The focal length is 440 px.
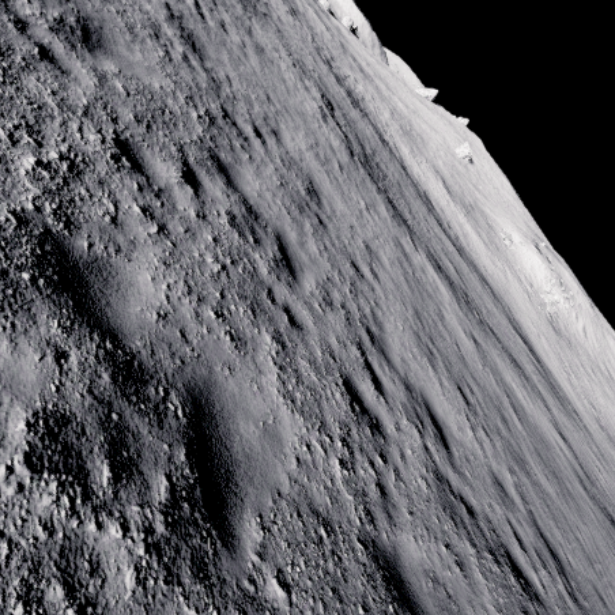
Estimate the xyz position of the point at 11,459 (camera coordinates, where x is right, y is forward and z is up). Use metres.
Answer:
(-1.50, 2.14, -0.76)

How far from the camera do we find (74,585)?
2.07 metres

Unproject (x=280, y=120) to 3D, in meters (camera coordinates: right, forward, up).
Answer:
(-0.73, 11.46, 5.05)

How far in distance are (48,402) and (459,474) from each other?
6.91m

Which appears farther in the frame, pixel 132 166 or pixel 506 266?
pixel 506 266

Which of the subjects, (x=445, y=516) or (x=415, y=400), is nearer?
(x=445, y=516)

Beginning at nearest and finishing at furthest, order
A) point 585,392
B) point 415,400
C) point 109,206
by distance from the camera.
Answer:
point 109,206 < point 415,400 < point 585,392

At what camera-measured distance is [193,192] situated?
548 centimetres

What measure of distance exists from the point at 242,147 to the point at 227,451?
20.1 feet

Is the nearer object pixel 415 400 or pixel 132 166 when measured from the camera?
pixel 132 166

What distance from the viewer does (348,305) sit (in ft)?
25.9

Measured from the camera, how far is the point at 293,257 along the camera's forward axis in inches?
276

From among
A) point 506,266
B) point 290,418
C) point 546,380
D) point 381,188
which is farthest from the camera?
point 506,266

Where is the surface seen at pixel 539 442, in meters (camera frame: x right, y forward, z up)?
(7.64, 15.31, -4.45)

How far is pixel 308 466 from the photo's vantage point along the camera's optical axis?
169 inches

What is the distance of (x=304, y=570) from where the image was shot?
3.45m

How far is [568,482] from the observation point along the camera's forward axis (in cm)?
1542

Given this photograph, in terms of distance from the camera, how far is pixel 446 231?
33.0 m

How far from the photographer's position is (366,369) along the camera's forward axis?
22.6 feet

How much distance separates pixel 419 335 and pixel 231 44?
31.0ft

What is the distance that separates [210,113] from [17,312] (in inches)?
240

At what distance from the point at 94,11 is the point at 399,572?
8.26 metres

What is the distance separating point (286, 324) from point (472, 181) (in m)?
69.3
